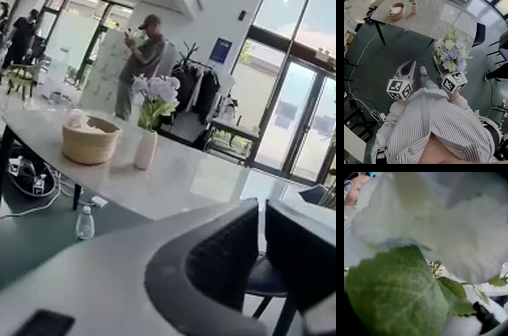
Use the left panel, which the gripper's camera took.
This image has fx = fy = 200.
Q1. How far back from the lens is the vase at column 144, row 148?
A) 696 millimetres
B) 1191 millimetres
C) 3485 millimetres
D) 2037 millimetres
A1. A

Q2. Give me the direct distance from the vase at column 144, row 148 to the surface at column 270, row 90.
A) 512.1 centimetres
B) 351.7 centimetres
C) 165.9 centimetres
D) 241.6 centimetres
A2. B

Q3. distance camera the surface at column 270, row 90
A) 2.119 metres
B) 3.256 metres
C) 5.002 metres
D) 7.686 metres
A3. B

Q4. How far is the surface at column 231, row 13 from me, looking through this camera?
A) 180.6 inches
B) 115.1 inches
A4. B

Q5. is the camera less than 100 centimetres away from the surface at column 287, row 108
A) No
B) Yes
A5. A

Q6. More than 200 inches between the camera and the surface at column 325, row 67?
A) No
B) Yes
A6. A

